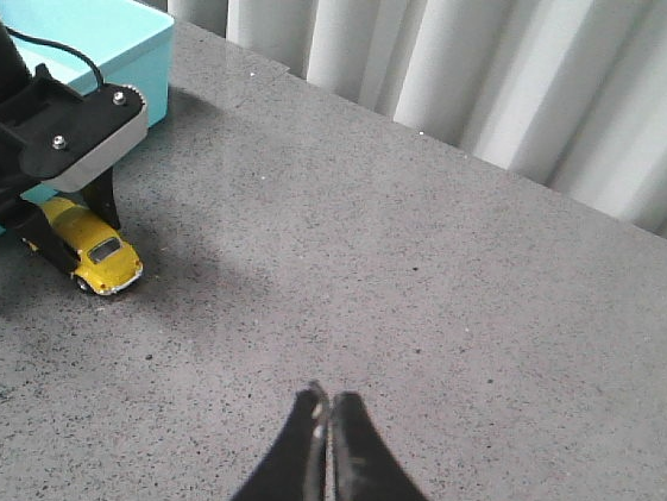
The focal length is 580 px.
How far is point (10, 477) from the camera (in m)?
0.345
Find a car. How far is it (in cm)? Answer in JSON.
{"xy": [108, 268], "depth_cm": 42.9}
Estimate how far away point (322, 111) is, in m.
0.669
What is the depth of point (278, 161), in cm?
59.3
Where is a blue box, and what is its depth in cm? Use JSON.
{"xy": [143, 62], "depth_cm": 52.0}
